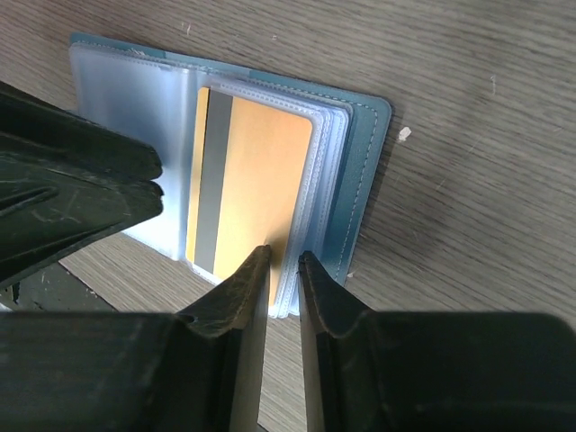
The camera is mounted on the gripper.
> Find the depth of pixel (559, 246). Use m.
0.110
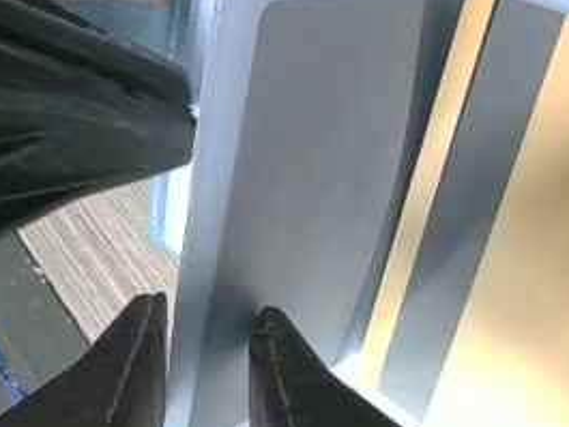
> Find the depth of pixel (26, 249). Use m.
0.295
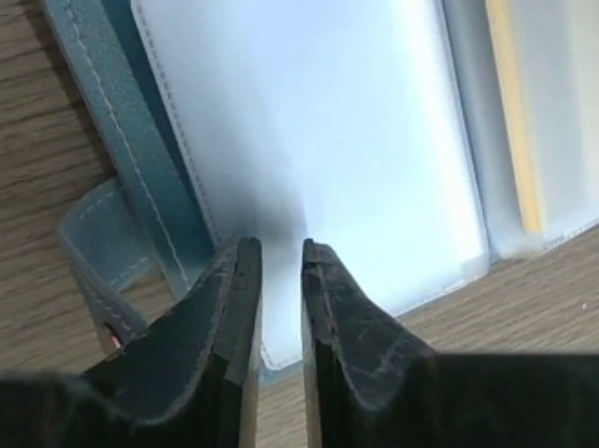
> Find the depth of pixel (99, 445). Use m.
0.042
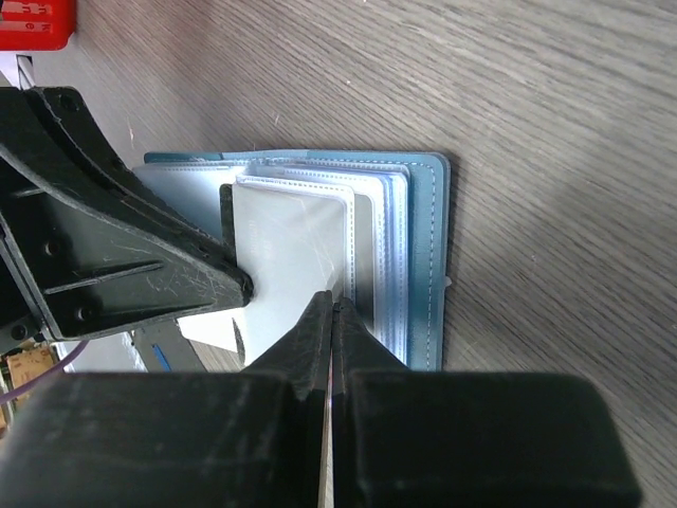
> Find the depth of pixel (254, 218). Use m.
0.157
